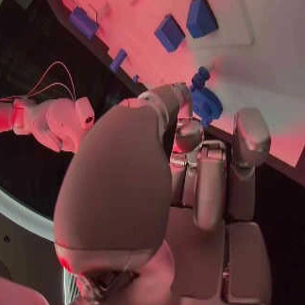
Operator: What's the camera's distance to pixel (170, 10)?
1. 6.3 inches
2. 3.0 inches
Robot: 2. 3.0 inches
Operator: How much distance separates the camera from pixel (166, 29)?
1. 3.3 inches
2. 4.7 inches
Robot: 1. 3.3 inches
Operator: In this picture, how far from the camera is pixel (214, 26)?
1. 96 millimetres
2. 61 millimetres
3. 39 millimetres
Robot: 2. 61 millimetres
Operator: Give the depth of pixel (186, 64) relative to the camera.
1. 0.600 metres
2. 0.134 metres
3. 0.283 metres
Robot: 2. 0.134 metres
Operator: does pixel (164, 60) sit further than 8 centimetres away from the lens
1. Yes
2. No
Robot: 1. Yes
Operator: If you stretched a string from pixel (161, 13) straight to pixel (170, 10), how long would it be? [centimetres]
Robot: 1.2 centimetres
